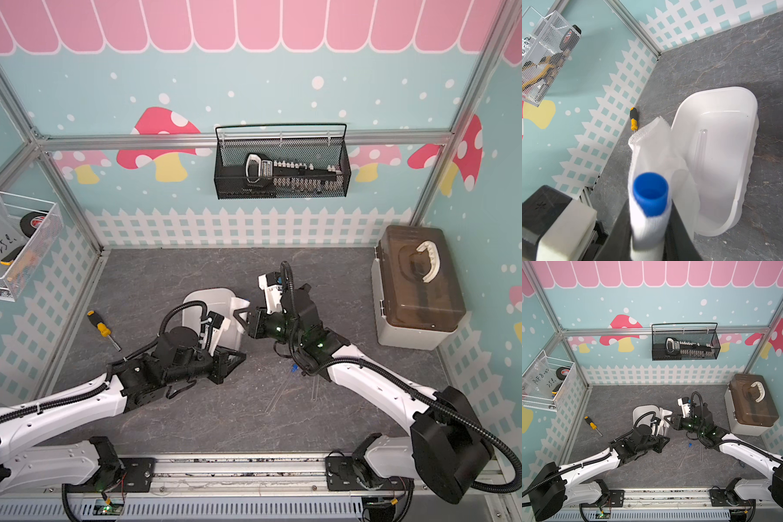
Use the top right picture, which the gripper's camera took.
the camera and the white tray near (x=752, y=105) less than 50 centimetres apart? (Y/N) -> Y
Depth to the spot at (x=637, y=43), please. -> 71.8 centimetres
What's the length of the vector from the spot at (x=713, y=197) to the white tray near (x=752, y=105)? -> 17.0 centimetres
